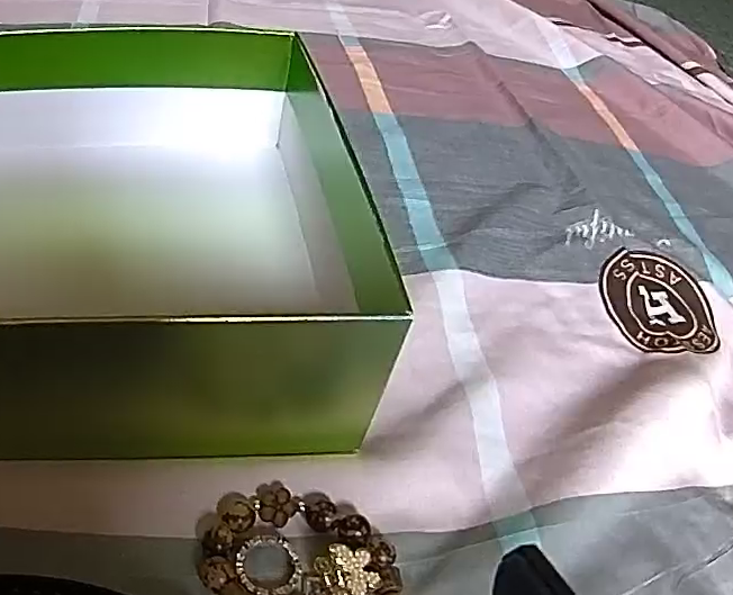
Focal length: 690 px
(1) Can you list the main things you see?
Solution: Open box, beaded bracelet, patterned fabric
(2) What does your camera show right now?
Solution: I see an open, empty-looking box with shiny green sides and a beaded bracelet in front of it, both on a patterned fabric.
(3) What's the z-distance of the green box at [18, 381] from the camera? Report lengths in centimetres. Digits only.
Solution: 18
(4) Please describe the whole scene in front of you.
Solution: An open box with shiny green sides and a pale inside sits on the left, partly cut off by the edge of the view. In front of it lies a bracelet of brown mottled beads with a sparkly ring and a gold-toned charm. Everything rests on a wrinkled cloth in pink, grey and dull red with pale blue stripes and a dark printed emblem, and a dark tip pokes in at the bottom.
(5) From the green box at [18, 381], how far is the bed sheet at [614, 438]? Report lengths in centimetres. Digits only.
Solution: 23
